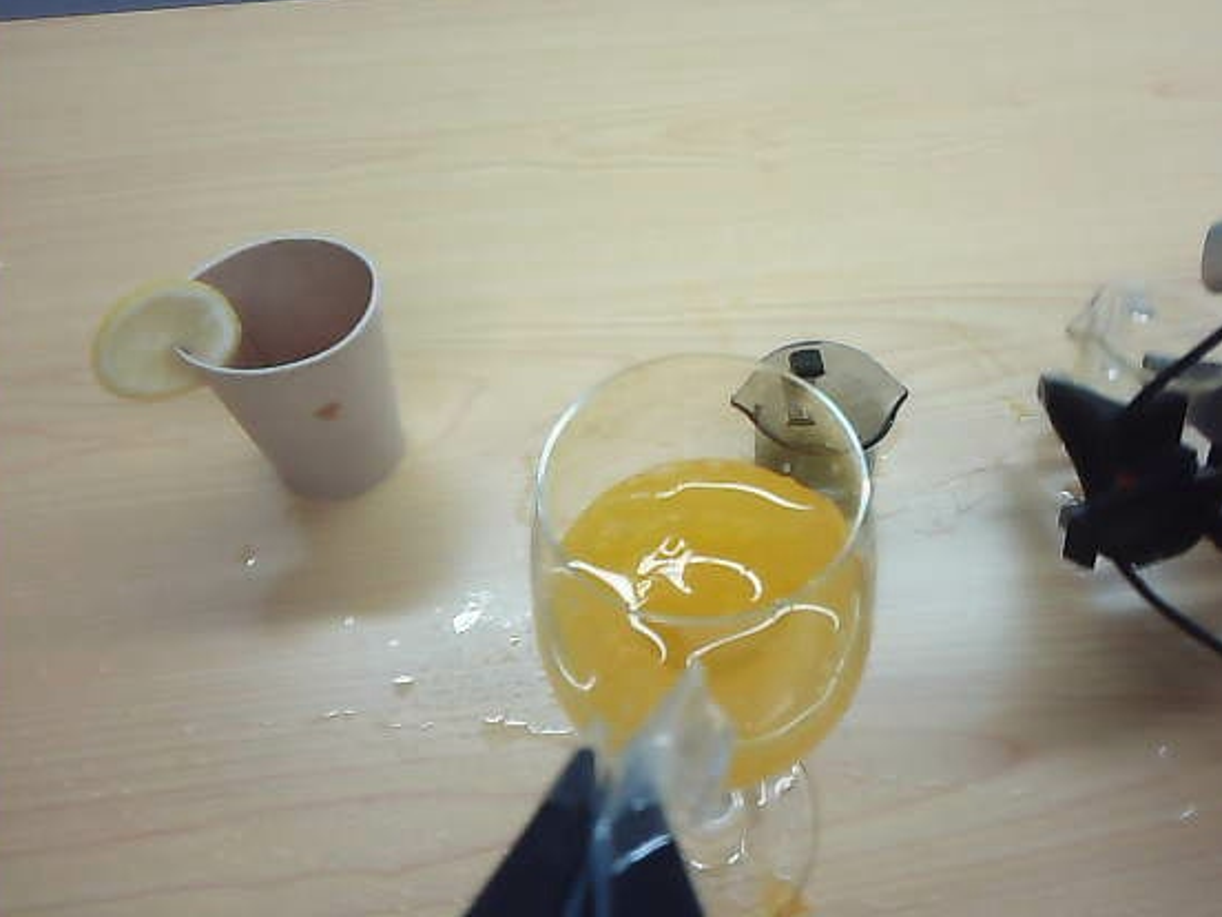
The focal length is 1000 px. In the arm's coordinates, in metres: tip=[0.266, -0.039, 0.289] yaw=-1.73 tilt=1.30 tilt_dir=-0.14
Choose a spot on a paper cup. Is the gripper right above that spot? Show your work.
Paper cup: pixel (311, 364)
Spot straight below the gripper: below the image
Error right in the image ≈ -0.143 m
Error up in the image ≈ 0.219 m
Image right, in the arm's axes = (cos(yaw), sin(yaw)) = (cos(-1.73), sin(-1.73)) = (-0.159, -0.987)
Image up, in the arm's axes = (-sin(yaw), cos(yaw)) = (0.987, -0.159)
Move = error right * image right + error up * image up = -0.143 * (-0.159, -0.987) + 0.219 * (0.987, -0.159) = (0.239, 0.106) m
Target = tip + move = (0.266, -0.039) + (0.239, 0.106) = (0.505, 0.067) m
Distance to move = sqrt(0.239^2 + 0.106^2) = 0.261 m
Lined up (within 0.02 m)? 0.261 >= 0.02, so no
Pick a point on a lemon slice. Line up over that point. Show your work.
Lemon slice: pixel (164, 333)
Spot straight below the gripper: below the image
Error right in the image ≈ -0.193 m
Error up in the image ≈ 0.225 m
Image right, in the arm's axes = (cos(yaw), sin(yaw)) = (cos(-1.73), sin(-1.73)) = (-0.159, -0.987)
Image up, in the arm's axes = (-sin(yaw), cos(yaw)) = (0.987, -0.159)
Move = error right * image right + error up * image up = -0.193 * (-0.159, -0.987) + 0.225 * (0.987, -0.159) = (0.253, 0.155) m
Target = tip + move = (0.266, -0.039) + (0.253, 0.155) = (0.519, 0.116) m
Distance to move = sqrt(0.253^2 + 0.155^2) = 0.297 m
Lined up to begin with (within 0.02 m)? 0.297 >= 0.02, so no
